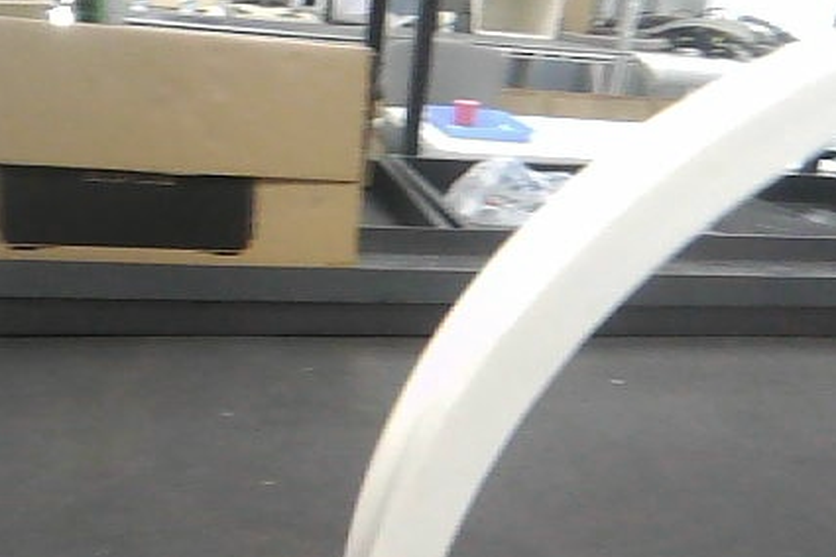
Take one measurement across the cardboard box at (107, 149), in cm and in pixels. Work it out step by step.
True size ≈ 21.0 cm
Endpoints: (102, 257), (113, 25)
Size in the image = √((113 - 102)² + (257 - 25)²) = 232 px
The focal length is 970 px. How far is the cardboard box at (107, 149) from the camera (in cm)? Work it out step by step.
Distance = focal length × true size / size in the image = 970 × 21.0 / 232 = 87.8 cm
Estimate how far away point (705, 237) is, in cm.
120.2
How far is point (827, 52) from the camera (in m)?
0.085
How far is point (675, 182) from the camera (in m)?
0.085
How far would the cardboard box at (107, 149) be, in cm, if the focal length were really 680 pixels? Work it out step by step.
Distance = focal length × true size / size in the image = 680 × 21.0 / 232 = 61.6 cm
